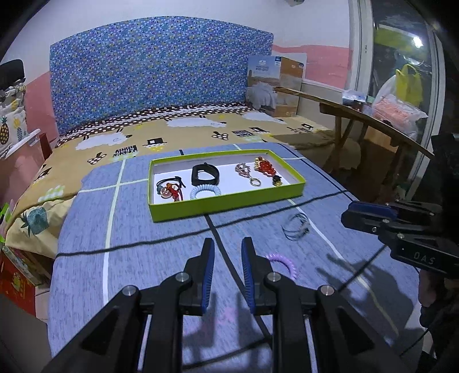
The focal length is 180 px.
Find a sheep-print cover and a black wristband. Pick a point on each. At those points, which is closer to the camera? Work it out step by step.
Sheep-print cover: pixel (155, 131), depth ≈ 81.1 cm
Black wristband: pixel (209, 169), depth ≈ 35.8 cm
Compare the depths: 35.8 < 81.1
Answer: black wristband
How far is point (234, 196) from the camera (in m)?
0.268
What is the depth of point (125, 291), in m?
0.064
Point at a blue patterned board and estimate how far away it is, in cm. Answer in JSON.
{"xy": [122, 67], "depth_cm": 85.1}
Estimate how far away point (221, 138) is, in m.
0.752
